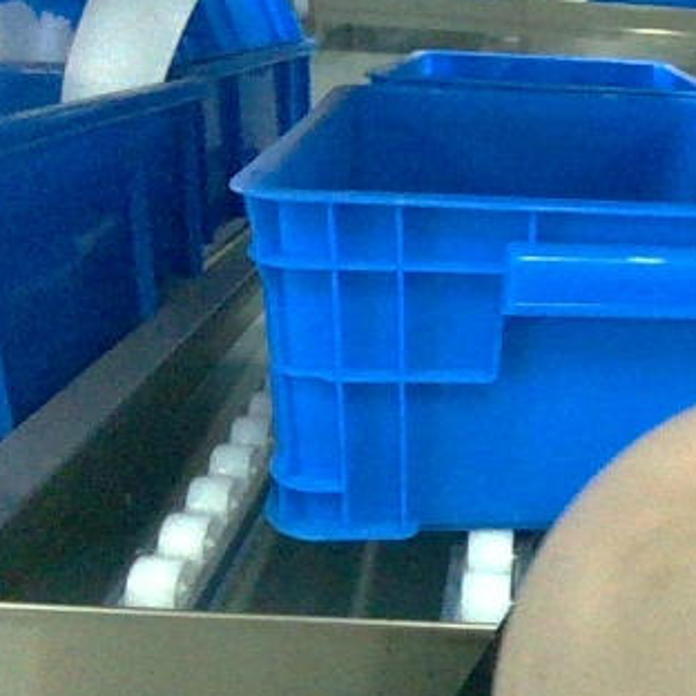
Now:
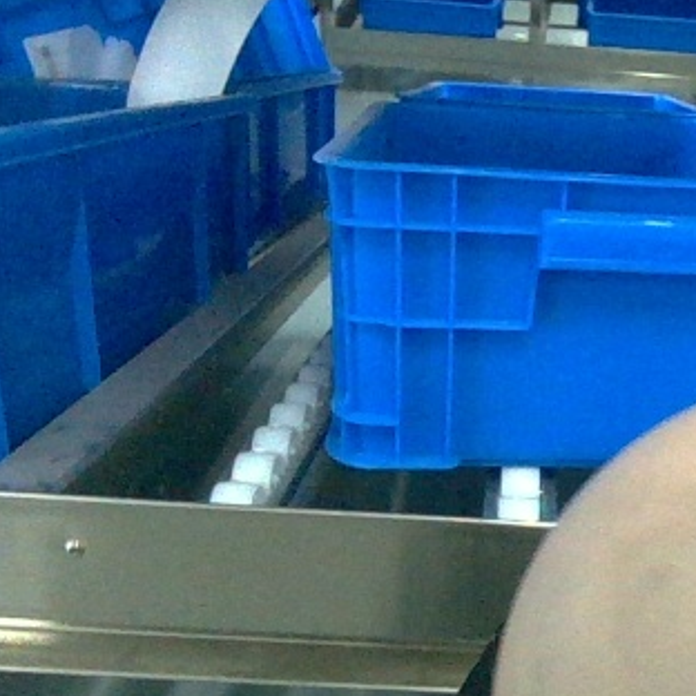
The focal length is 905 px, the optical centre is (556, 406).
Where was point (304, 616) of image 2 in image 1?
out of view
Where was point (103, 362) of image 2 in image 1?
[15, 403]
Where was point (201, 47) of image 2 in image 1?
[139, 29]
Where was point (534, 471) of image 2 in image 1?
[506, 535]
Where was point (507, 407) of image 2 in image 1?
[473, 467]
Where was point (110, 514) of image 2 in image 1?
out of view
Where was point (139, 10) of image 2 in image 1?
out of view
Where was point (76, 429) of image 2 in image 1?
out of view
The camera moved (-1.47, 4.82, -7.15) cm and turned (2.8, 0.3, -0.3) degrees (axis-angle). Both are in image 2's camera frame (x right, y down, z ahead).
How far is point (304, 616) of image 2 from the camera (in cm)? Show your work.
Same point in image 1: out of view, so can't triangulate
Depth by eye ≈ 43.9 cm
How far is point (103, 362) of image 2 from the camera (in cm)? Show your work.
Same point in image 1: (15, 403)
Lens distortion: small
With the camera's turn undone = (15, 403) rotated by (-2.8, -0.3, 0.3) degrees = (8, 444)
Shift in x = 8 - 103 = -95 px
Pixels from centre = 8 - 556 = -548 px
Depth = (focal length · move right - pixels from centre · move ahead) / shift = (905 · (-1.47) - (-548) · (-7.15)) / (-95) = (-1330.35 - 3918.2) / (-95) = -5248.55 / (-95) = 55.2 cm
